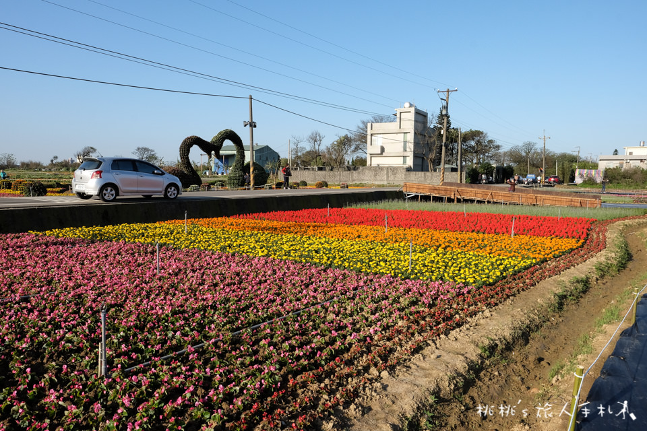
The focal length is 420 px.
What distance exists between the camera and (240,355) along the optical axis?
4.91 m

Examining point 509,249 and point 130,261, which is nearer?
point 130,261

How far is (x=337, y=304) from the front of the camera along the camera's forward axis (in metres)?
6.72

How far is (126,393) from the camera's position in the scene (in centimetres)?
396

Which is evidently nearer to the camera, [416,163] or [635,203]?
[635,203]

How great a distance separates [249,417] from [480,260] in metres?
7.63

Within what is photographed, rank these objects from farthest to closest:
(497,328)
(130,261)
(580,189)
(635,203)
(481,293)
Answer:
(580,189) → (635,203) → (130,261) → (481,293) → (497,328)

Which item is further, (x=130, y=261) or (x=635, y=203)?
(x=635, y=203)

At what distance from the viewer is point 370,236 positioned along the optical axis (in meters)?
13.5

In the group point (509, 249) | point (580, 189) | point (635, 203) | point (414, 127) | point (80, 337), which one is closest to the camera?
point (80, 337)

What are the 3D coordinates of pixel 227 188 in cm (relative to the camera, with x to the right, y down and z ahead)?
(-800, -222, 3531)

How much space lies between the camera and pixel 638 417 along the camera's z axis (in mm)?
4234

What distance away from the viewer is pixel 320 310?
6516 millimetres

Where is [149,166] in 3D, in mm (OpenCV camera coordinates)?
(-6862, -1924, 16703)

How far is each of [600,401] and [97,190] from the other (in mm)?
15542

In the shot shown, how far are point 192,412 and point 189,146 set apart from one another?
3423cm

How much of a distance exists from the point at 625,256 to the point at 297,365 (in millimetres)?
11632

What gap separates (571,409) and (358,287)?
420 centimetres

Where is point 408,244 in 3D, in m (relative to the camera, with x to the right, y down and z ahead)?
(2.42, 0.84, 12.13)

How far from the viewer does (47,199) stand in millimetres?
17078

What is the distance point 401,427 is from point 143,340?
3.27 metres

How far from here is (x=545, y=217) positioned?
18.4 meters

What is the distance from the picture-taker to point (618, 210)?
21.6 m
